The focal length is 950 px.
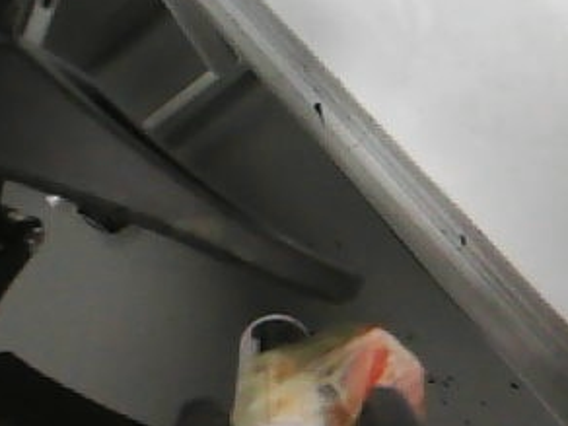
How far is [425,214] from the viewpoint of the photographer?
0.864 feet

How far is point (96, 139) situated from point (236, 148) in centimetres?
116.0

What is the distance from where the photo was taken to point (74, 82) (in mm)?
157

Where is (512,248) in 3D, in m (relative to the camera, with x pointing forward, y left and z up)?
(0.245, -0.059, -0.009)

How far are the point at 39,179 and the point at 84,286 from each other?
121.5 cm

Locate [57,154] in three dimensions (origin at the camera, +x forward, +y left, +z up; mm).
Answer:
(149, 36, 9)

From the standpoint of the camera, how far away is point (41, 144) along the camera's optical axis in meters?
0.149

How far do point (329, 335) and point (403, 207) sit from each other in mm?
134

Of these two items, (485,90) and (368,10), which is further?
(368,10)

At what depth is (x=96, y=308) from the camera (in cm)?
131.9

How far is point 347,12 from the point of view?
0.894 ft

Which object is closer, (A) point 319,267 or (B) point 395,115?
(A) point 319,267

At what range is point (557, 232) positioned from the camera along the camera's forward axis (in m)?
0.233

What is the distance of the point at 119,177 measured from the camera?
0.489 ft

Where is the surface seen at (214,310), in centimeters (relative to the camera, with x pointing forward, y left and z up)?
(127.2, 9.2, -13.0)

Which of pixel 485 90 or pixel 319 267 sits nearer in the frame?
pixel 319 267

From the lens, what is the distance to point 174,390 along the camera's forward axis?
49.02 inches

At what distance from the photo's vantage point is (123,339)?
1.291 m

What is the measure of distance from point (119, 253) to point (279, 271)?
47.83 inches

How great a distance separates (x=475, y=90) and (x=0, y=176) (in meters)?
0.134

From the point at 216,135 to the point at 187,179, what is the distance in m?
1.182

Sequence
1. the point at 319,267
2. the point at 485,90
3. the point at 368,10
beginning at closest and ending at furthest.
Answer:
the point at 319,267, the point at 485,90, the point at 368,10

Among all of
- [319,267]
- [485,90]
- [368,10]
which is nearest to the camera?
[319,267]
